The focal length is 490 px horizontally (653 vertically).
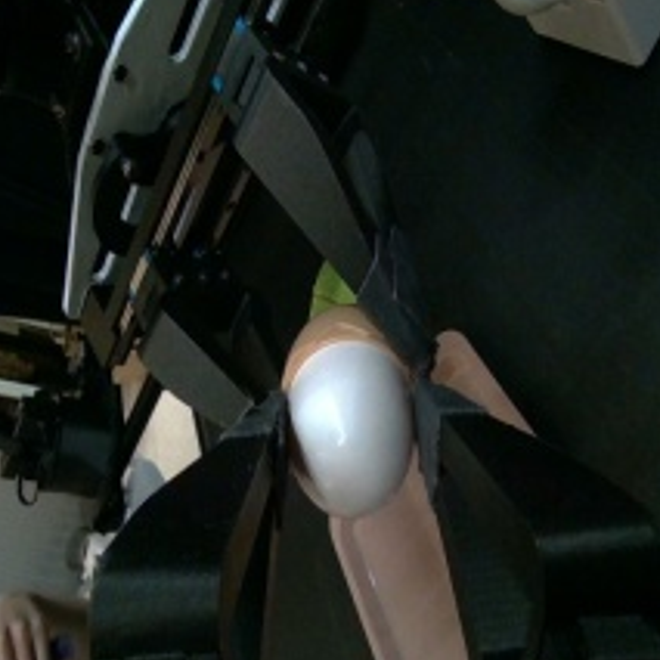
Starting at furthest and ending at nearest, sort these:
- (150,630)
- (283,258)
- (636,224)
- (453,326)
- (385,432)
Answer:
(283,258) > (453,326) > (636,224) > (385,432) > (150,630)

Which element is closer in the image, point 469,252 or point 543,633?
point 543,633

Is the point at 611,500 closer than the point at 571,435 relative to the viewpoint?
Yes

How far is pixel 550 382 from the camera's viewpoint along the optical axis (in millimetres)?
285

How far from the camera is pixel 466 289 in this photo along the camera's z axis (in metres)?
0.343

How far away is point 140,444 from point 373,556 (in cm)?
49.0

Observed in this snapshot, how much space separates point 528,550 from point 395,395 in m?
0.063

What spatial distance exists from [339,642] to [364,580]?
0.162ft

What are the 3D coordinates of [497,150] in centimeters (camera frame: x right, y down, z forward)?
(11.9, -9.5, 34.7)

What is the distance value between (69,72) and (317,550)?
326 mm

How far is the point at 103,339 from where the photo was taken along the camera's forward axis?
20.0 cm

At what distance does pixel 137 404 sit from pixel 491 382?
0.557m

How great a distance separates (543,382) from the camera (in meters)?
0.288

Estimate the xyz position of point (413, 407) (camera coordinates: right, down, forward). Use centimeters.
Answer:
(2.4, 1.7, 13.9)

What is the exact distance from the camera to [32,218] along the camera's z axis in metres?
0.701

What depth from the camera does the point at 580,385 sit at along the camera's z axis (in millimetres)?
271

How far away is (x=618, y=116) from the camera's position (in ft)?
0.939

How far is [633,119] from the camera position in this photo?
27.9 centimetres

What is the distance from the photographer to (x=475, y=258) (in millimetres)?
343

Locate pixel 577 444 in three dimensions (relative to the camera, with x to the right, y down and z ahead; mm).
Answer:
(138, 48, 267)

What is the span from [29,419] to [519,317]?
625 millimetres

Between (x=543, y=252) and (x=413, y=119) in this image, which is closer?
(x=543, y=252)

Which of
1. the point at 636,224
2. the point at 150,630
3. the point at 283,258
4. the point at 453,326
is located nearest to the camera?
the point at 150,630
